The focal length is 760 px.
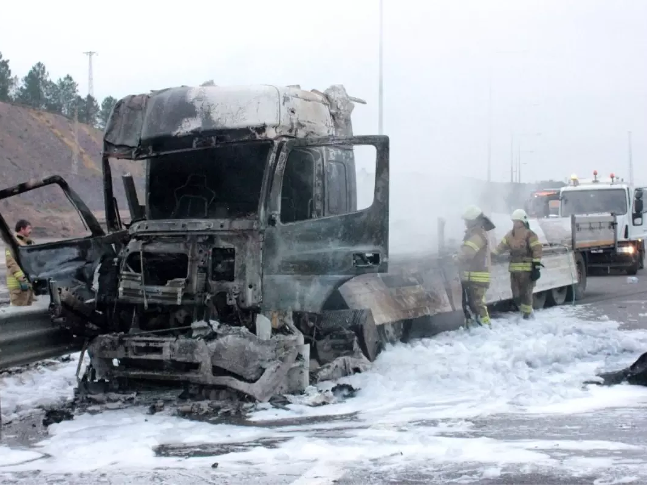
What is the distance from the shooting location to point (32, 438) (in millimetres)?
5064

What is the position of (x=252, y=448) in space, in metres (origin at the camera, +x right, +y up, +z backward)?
(-0.44, -1.29, -4.75)

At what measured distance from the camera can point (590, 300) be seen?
47.4 feet

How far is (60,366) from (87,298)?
151cm

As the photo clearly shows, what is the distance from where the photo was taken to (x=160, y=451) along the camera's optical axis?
473 centimetres

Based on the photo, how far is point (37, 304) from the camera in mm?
6415

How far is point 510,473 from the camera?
13.8 ft

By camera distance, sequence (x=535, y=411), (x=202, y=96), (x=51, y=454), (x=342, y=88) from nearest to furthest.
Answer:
1. (x=51, y=454)
2. (x=535, y=411)
3. (x=202, y=96)
4. (x=342, y=88)

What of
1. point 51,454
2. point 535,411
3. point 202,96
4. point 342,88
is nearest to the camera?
point 51,454

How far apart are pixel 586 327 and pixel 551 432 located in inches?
188

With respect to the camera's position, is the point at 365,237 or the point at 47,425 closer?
the point at 47,425

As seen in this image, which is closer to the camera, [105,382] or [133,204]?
[105,382]

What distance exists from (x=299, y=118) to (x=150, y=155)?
1412 mm

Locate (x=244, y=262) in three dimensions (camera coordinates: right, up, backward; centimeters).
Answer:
(-61, -15, -588)

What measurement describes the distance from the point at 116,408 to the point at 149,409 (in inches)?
10.3

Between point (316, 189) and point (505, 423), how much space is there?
2819 millimetres

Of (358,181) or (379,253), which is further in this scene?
(358,181)

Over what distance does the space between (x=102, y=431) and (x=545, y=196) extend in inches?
722

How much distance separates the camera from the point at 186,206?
702 cm

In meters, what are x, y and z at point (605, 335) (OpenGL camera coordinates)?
(3.28, -1.08, -8.95)

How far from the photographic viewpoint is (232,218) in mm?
6322

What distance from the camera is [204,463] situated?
14.7 feet

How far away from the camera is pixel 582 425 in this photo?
17.2 feet
